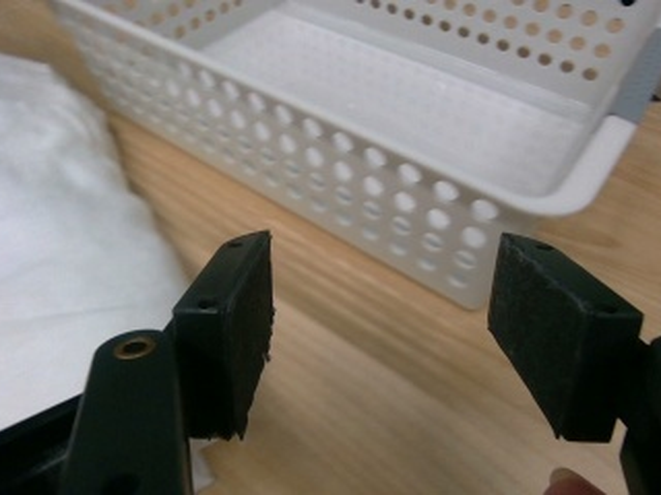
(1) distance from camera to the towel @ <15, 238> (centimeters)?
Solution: The towel @ <15, 238> sits about 17.1 cm away.
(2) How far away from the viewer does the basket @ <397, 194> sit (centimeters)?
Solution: 17.3 cm.
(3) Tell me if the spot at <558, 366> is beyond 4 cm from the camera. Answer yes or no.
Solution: yes
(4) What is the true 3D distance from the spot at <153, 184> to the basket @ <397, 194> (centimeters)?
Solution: About 15.2 cm, straight-line.
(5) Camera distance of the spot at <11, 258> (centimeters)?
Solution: Around 16.5 cm.
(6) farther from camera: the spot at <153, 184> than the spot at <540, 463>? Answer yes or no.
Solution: yes
